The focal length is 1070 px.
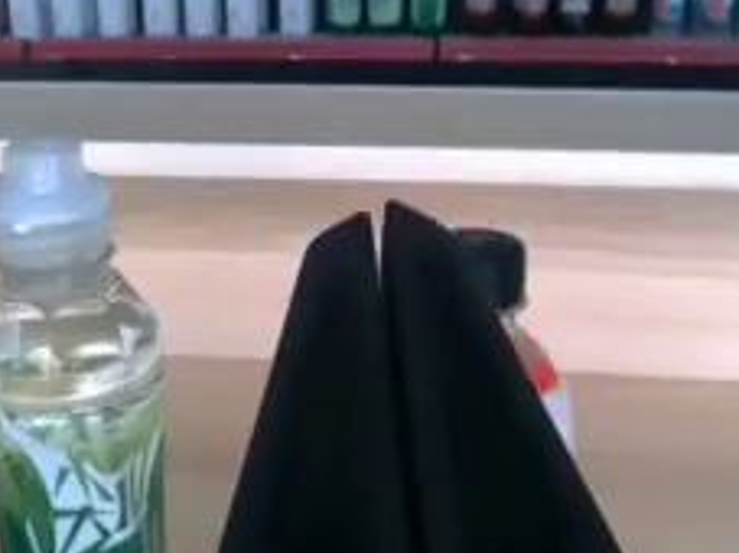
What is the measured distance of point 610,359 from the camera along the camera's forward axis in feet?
2.083

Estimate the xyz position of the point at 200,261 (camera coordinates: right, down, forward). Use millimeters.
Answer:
(-101, -8, 629)

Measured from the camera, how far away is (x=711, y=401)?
2.010 ft

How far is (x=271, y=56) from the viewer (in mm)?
2077

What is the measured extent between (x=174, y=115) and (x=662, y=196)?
0.274 m

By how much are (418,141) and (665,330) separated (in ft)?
0.635

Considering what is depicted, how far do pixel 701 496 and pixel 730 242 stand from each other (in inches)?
5.78

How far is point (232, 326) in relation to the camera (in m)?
0.647

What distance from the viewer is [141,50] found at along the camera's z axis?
82.32 inches

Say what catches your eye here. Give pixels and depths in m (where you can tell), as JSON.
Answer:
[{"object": "green bottle", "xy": [66, 470], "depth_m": 0.293}, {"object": "pink bottle", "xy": [545, 382]}]

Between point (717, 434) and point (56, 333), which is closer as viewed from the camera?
point (56, 333)

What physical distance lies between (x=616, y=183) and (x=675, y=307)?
11.8cm

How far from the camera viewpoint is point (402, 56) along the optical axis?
206.5 centimetres

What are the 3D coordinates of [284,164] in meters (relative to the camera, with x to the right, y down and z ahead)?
(-0.043, -0.056, 0.538)

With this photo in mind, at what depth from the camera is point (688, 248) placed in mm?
600

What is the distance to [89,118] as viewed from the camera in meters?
0.590
